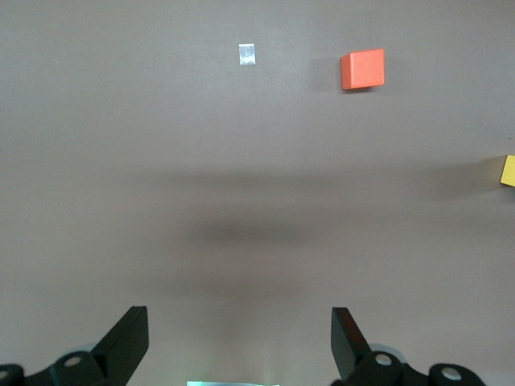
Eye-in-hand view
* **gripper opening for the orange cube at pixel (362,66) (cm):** 6.2
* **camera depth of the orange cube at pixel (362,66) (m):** 0.446
